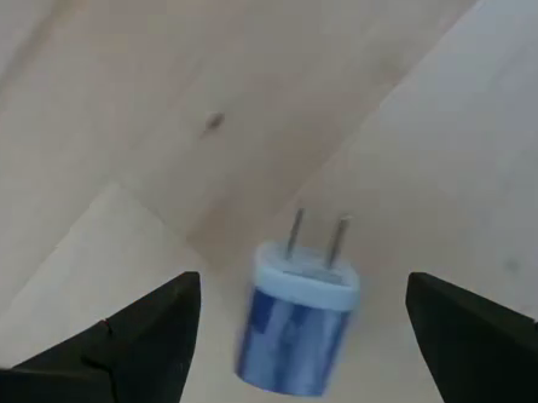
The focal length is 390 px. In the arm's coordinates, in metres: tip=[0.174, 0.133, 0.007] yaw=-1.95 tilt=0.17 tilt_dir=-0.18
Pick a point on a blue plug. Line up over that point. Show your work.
Blue plug: pixel (298, 321)
Where the gripper would land: (302, 285)
Error right in the image ≈ -0.001 m
Error up in the image ≈ -0.005 m
Image right, in the arm's axes = (cos(yaw), sin(yaw)) = (cos(-1.95), sin(-1.95)) = (-0.370, -0.929)
Image up, in the arm's axes = (-sin(yaw), cos(yaw)) = (0.929, -0.370)
Move = error right × image right + error up × image up = -0.001 × (-0.370, -0.929) + (-0.005) × (0.929, -0.370) = (-0.004, 0.003) m
Goal = tip + move = (0.174, 0.133) + (-0.004, 0.003) = (0.170, 0.136) m
Length of the move = √((-0.004)² + 0.003²) = 0.005 m
Lined up already (within 0.02 m)? 0.005 < 0.02, so yes
